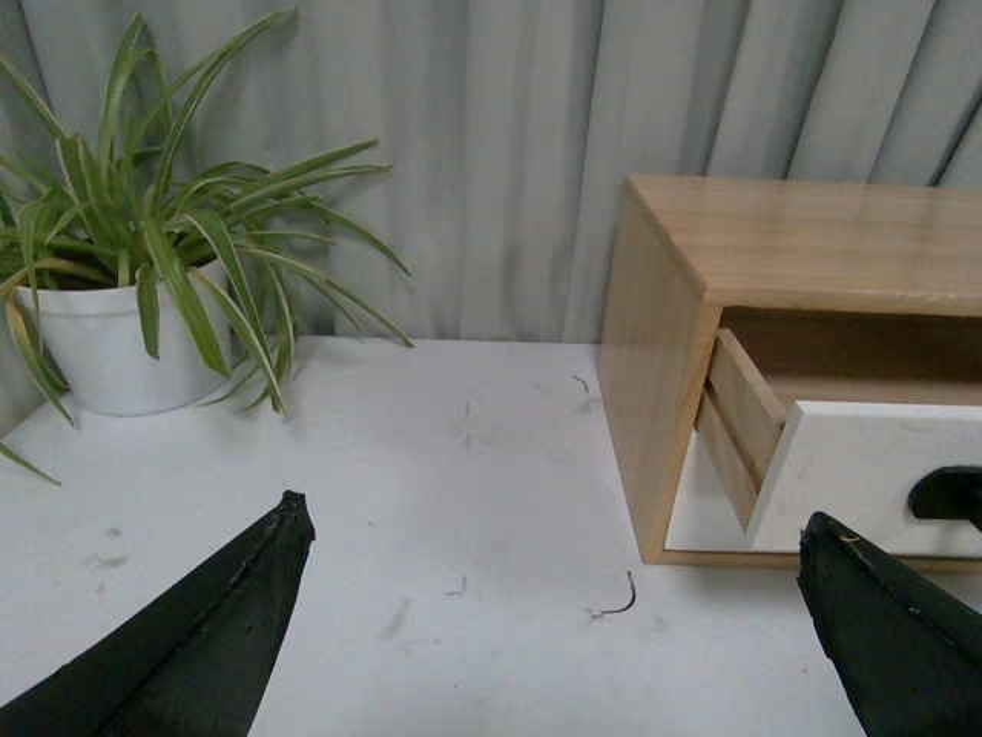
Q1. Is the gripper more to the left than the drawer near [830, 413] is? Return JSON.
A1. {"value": true}

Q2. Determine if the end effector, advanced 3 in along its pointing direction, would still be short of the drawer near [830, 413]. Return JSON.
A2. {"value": true}

